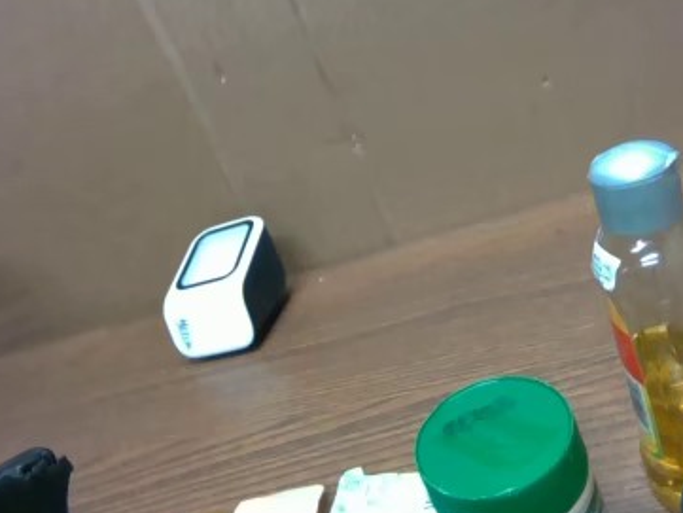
The real-world distance between the surface at (125, 91) and the surface at (227, 438) is approximately 38.2 centimeters.
Comparing how far the surface at (269, 421) and the surface at (220, 50) are from the camera, the nearer is the surface at (269, 421).
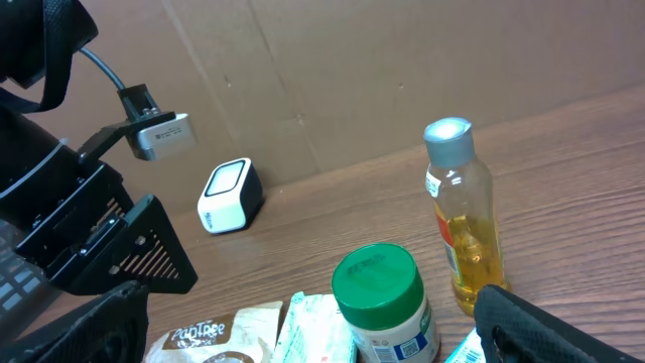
The real-world distance between the surface at (300, 159) and the surface at (585, 36) is approximately 49.6 centimeters.
